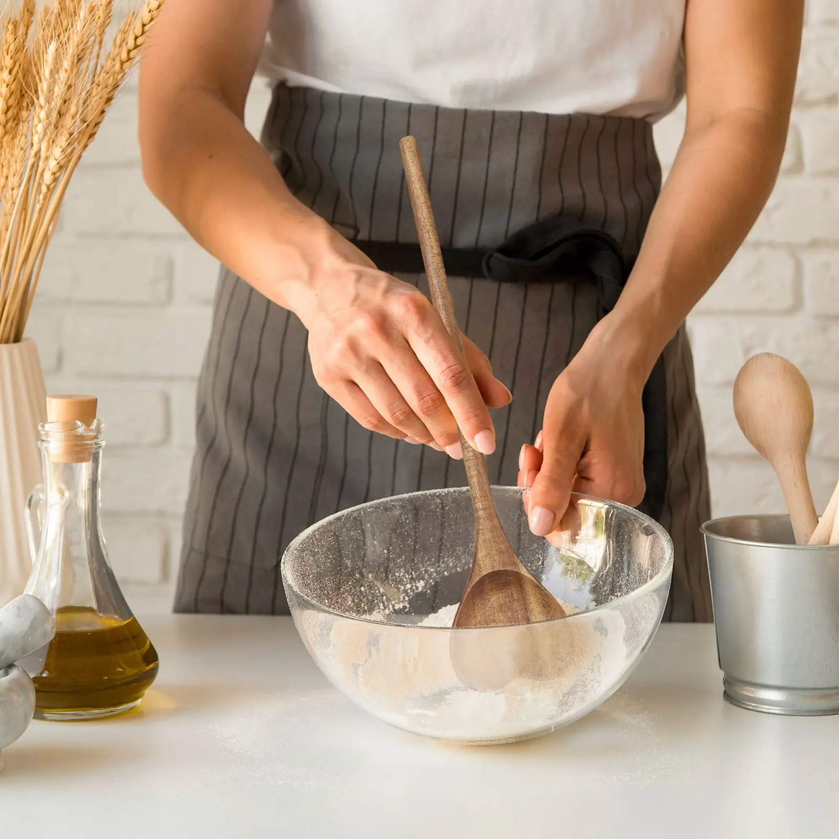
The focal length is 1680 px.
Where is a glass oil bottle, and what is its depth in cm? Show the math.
Position in the image: (82, 580)
Endpoints: (61, 396), (94, 716)
Size in the image = sqrt((94 - 61)**2 + (716 - 396)**2) = 322 px
Actual size ~ 18.4 cm
Distance = focal length * actual size / size in the image = 1680 * 18.4 / 322 = 96.0 cm
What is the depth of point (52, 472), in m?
0.96
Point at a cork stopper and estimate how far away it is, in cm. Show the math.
Position in the image: (69, 419)
Endpoints: (69, 462), (72, 394)
Size in the image = sqrt((72 - 69)**2 + (462 - 394)**2) = 68 px
Actual size ~ 3.9 cm
Distance = focal length * actual size / size in the image = 1680 * 3.9 / 68 = 96.4 cm
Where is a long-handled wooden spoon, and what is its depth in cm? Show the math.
Position in the image: (493, 549)
Endpoints: (406, 137), (510, 623)
Size in the image = sqrt((510 - 406)**2 + (623 - 137)**2) = 497 px
Actual size ~ 29.8 cm
Distance = focal length * actual size / size in the image = 1680 * 29.8 / 497 = 100.7 cm
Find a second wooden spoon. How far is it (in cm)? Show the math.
Position in the image: (780, 430)
Endpoints: (759, 354), (806, 542)
Size in the image = sqrt((806 - 759)**2 + (542 - 354)**2) = 194 px
Actual size ~ 11.6 cm
Distance = focal length * actual size / size in the image = 1680 * 11.6 / 194 = 100.5 cm
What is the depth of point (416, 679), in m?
0.89
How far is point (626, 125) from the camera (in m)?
1.33
